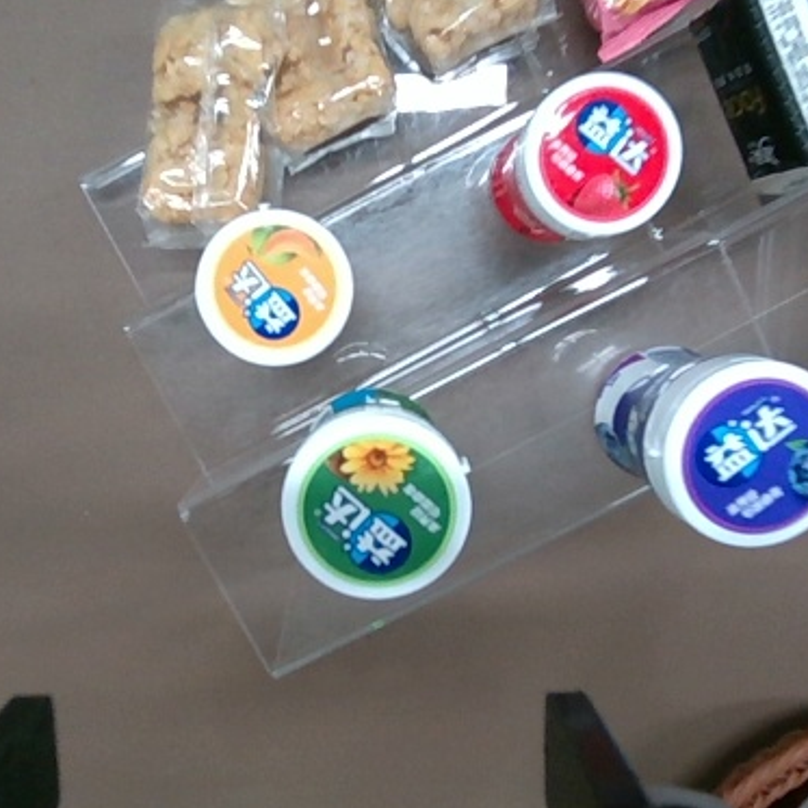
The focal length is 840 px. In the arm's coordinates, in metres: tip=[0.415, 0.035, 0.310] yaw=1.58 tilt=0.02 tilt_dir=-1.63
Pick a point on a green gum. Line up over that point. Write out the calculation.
Green gum: pixel (375, 499)
Going straight down, the gripper lands at: (334, 563)
Offset right in the picture ≈ 0.012 m
Offset up in the picture ≈ 0.019 m
Picture right, in the arm's axes = (cos(yaw), sin(yaw)) = (cos(1.58), sin(1.58)) = (-0.009, 1.000)
Picture up, in the arm's axes = (-sin(yaw), cos(yaw)) = (-1.000, -0.009)
Move = offset right * picture right + offset up * picture up = 0.012 * (-0.009, 1.000) + 0.019 * (-1.000, -0.009) = (-0.019, 0.012) m
New position = tip + move = (0.415, 0.035) + (-0.019, 0.012) = (0.396, 0.047) m
Length of the move = sqrt((-0.019)^2 + 0.012^2) = 0.022 m
Lined up already (within 0.02 m)? 0.022 >= 0.02, so no
